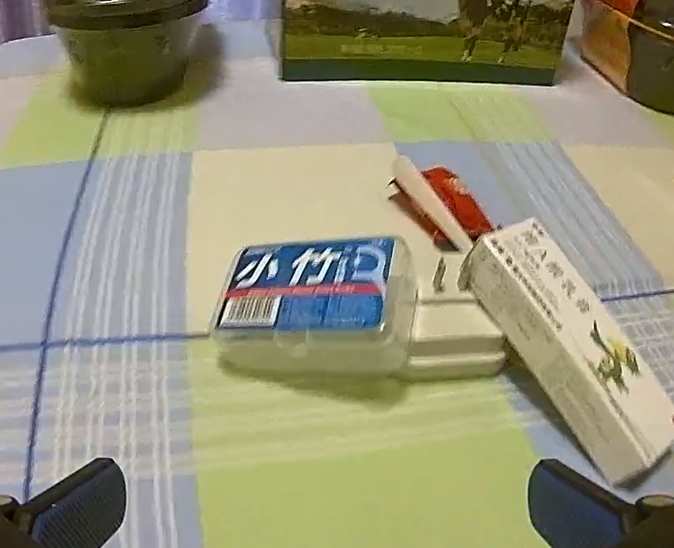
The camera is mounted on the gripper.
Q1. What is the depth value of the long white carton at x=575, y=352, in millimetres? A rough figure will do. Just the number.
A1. 247

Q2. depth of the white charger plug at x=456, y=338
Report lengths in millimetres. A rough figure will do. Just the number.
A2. 273

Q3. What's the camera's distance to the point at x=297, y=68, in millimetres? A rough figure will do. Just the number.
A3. 505

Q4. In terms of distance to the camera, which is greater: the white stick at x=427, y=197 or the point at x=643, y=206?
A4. point at x=643, y=206

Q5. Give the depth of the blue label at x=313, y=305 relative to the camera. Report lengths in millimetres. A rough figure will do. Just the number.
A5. 255

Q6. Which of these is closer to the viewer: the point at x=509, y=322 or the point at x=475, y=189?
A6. point at x=509, y=322

